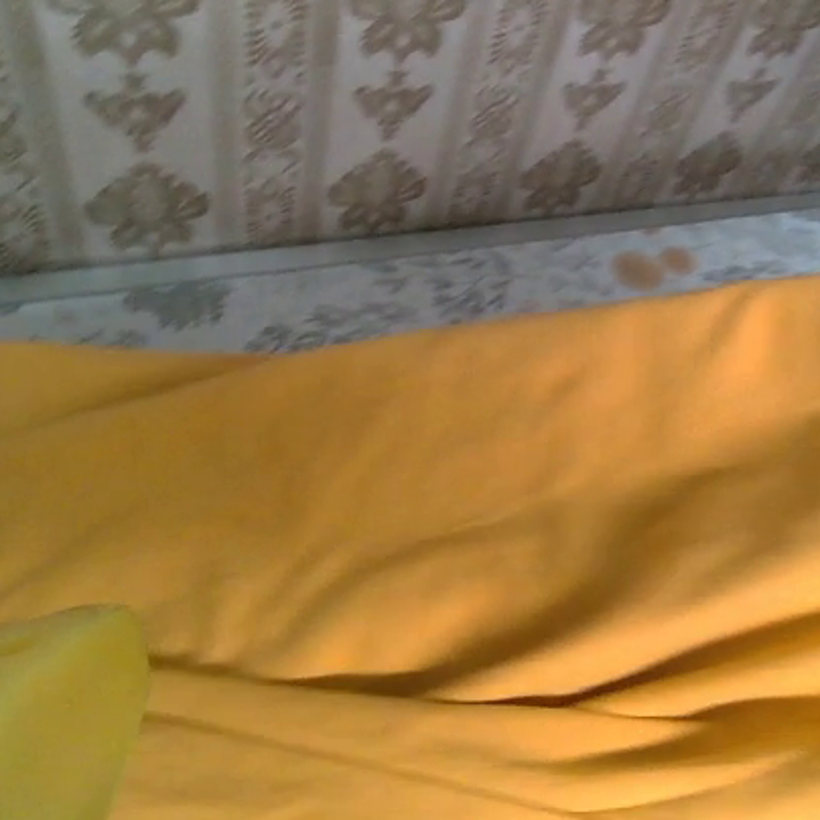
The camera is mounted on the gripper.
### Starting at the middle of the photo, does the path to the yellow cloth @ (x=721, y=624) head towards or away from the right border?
towards

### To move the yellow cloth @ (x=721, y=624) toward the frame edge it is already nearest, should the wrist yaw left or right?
left

